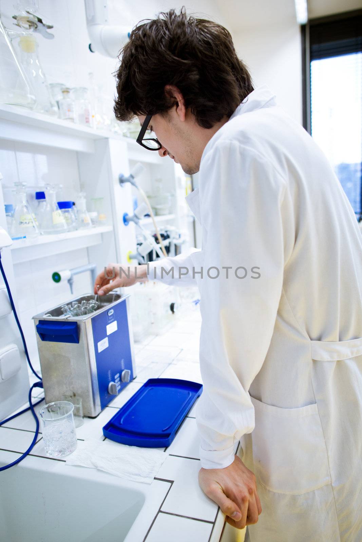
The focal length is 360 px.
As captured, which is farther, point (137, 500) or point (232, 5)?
point (232, 5)

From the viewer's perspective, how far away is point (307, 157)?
69 centimetres

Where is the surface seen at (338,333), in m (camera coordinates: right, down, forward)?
(0.32, 0.13, 0.74)

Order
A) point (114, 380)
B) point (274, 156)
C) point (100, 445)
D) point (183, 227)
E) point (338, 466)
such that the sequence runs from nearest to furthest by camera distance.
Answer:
1. point (274, 156)
2. point (338, 466)
3. point (100, 445)
4. point (114, 380)
5. point (183, 227)

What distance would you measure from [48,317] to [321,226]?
2.59ft

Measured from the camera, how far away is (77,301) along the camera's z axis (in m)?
1.28

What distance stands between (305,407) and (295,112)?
10.6ft

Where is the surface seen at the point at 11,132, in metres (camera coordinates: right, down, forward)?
(-0.54, -0.44, 1.17)

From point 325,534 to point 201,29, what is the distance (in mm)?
1114

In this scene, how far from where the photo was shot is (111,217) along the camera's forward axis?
1726 mm

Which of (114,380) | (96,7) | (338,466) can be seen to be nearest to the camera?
(338,466)

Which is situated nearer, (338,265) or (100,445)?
(338,265)

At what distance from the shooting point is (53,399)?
1104mm

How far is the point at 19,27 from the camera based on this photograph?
3.97 feet

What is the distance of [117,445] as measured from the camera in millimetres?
932

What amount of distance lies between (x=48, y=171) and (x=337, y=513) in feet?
4.81

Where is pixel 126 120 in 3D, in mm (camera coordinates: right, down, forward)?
(-149, -411, 989)

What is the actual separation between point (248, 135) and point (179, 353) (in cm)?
104

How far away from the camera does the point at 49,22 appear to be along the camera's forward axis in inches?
56.9

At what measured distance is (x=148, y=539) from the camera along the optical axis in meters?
0.65

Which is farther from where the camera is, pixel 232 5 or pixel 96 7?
pixel 232 5

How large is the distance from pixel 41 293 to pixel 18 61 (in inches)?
32.3

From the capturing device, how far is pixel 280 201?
626 mm
